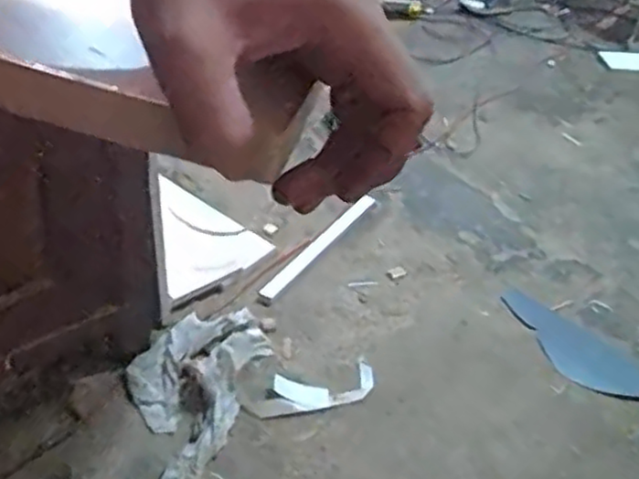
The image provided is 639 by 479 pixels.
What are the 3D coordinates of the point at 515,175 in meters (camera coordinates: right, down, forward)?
(0.529, -0.174, 1.901)

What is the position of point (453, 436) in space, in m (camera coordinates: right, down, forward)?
(0.223, 0.327, 1.170)

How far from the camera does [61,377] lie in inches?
44.22

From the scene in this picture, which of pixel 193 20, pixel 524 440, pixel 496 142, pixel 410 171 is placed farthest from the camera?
pixel 496 142

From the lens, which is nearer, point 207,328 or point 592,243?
point 207,328

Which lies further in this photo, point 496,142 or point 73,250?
point 496,142

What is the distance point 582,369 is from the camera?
132.2 centimetres

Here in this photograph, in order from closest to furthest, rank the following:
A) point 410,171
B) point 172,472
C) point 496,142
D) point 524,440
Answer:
point 172,472 < point 524,440 < point 410,171 < point 496,142

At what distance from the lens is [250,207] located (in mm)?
1561

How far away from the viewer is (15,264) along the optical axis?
0.988 metres

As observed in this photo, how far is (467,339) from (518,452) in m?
0.248

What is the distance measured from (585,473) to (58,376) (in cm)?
86.6

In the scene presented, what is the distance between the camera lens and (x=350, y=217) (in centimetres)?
154.5

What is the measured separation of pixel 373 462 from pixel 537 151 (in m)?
1.210

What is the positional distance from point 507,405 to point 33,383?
78.9 centimetres

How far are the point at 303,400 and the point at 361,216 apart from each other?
538mm

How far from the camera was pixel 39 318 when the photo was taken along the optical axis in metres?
1.061

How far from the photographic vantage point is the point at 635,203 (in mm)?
1838

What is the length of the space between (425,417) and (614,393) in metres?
0.380

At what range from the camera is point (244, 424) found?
1.139 m

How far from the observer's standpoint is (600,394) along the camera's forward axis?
1.276 metres

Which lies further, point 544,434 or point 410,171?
point 410,171

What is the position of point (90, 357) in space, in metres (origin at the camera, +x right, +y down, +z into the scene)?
(-0.376, 0.195, 1.162)
